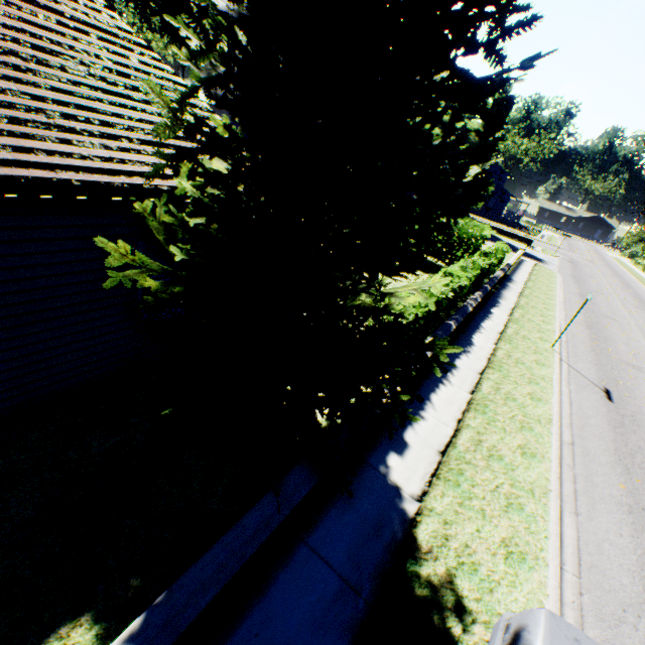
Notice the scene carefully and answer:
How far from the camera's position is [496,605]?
169 inches

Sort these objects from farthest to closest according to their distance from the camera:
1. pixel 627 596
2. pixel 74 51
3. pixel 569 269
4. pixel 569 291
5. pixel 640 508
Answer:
1. pixel 569 269
2. pixel 569 291
3. pixel 640 508
4. pixel 627 596
5. pixel 74 51

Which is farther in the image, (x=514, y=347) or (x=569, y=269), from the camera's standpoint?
(x=569, y=269)

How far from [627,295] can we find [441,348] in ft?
116

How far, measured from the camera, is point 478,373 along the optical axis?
9477 millimetres

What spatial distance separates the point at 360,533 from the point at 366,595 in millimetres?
713

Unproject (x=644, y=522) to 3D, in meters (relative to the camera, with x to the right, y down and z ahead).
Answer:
(6.36, 3.95, 6.37)

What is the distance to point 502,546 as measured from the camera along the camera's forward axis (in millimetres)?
5016

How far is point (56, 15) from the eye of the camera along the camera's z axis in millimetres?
4457

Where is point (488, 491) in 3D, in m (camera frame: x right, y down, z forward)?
(3.01, 3.07, 5.86)

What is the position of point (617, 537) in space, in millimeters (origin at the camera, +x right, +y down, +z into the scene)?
(5384, 3930, 5891)

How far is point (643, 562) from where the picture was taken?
5.58m

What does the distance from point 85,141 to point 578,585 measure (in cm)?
944

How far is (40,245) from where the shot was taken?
4.08 meters

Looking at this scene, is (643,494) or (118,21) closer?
(118,21)

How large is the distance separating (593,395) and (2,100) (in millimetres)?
14926

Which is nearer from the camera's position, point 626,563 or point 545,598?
point 545,598

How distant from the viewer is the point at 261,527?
3.65 metres

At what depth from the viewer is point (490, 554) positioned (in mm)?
4852

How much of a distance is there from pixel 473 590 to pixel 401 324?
373cm

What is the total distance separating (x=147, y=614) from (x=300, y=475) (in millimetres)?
2001

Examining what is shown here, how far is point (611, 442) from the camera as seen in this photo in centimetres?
843

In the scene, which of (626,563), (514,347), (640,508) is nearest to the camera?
(626,563)
